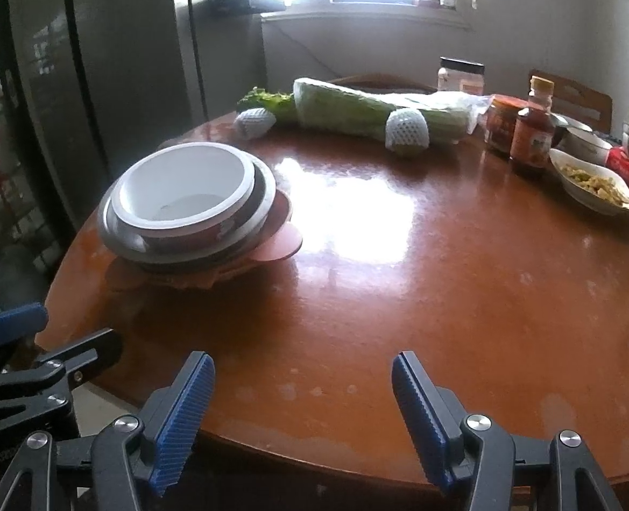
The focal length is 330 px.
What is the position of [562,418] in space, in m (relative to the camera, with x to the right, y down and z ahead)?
(0.163, 0.103, 0.152)

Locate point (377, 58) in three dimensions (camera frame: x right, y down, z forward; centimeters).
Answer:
(27.8, -86.4, 125.9)

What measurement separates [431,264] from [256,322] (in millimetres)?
153

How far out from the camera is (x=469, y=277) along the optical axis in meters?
0.259

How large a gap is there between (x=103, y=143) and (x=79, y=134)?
0.150 meters

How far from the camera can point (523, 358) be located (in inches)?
7.59

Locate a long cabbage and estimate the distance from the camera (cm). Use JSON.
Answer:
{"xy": [366, 112], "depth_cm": 46.8}

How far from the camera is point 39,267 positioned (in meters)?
1.322

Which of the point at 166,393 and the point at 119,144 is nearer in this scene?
the point at 166,393

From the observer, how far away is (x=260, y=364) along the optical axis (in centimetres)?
20.3

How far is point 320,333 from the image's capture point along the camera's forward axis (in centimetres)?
22.2

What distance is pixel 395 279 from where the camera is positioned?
0.852 feet

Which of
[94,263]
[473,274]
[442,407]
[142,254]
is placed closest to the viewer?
[442,407]

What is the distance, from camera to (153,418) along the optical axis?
2.89 inches

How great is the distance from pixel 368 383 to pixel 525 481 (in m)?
0.134

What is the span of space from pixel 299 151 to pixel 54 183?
150.3 cm

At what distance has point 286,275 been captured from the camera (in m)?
0.267

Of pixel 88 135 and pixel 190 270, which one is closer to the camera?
pixel 190 270
